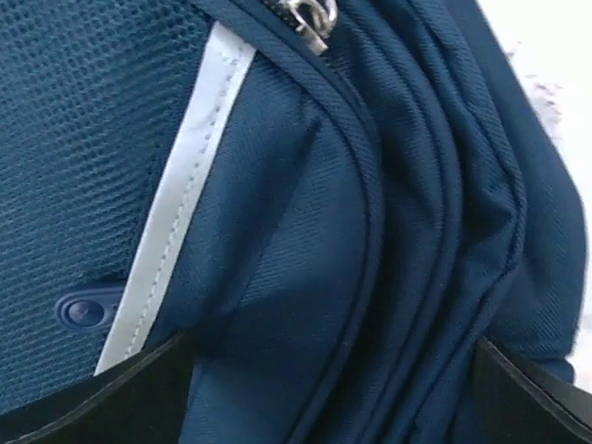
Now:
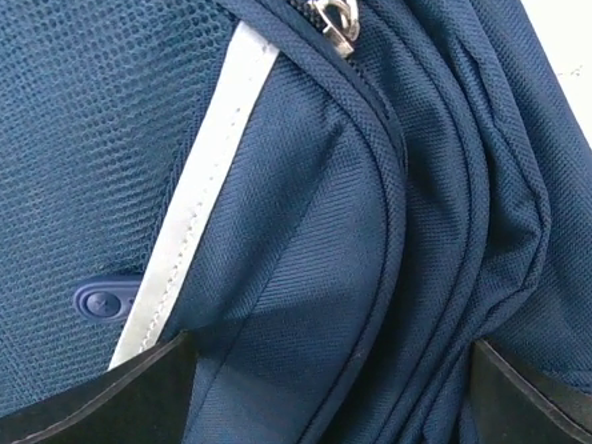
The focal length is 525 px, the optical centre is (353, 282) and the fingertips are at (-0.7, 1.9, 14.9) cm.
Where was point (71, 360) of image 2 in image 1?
[52, 372]
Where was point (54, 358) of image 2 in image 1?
[34, 371]
